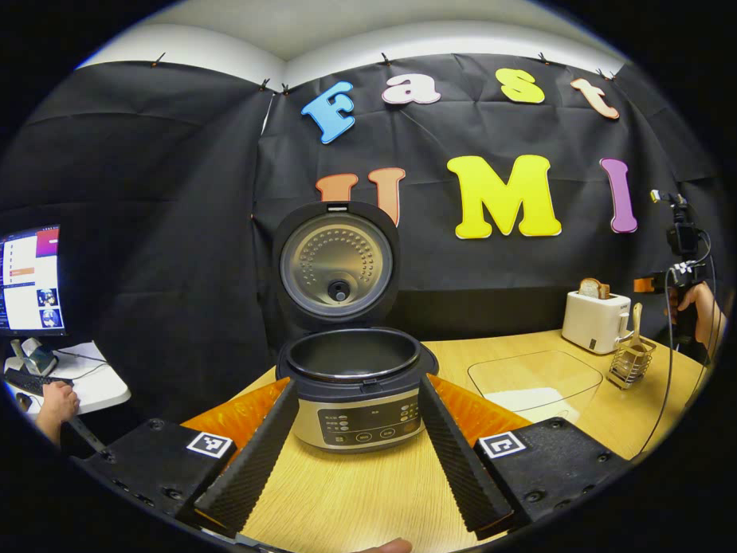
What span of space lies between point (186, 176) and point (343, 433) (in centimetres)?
94.2

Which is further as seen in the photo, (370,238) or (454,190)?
(454,190)

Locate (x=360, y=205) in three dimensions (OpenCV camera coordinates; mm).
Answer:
(-12, -121, 364)

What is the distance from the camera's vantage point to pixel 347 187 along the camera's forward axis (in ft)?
2.55

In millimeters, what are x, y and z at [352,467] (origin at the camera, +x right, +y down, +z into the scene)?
(-18, 265, 223)

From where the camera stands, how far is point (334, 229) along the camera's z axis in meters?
0.38

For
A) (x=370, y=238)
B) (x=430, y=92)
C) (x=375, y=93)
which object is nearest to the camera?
(x=370, y=238)

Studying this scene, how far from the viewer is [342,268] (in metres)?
0.41

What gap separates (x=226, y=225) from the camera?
0.78m

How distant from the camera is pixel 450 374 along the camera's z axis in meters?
0.49

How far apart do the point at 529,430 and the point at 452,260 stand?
2.122ft

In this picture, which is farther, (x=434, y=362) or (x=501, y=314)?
(x=501, y=314)

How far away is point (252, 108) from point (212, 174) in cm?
44.2

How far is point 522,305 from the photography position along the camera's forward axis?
0.63 meters

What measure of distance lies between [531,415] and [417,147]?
829mm

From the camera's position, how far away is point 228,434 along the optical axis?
7.1 centimetres

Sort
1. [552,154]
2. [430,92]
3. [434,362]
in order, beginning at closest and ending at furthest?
[434,362], [552,154], [430,92]

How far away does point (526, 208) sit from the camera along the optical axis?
0.57m

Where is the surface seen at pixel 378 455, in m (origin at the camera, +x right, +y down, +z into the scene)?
(0.013, 0.262, 0.248)

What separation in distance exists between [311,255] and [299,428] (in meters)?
0.28

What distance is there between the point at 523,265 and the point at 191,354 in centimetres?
108.7

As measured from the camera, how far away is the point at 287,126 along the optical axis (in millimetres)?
858

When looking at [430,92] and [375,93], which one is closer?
[430,92]
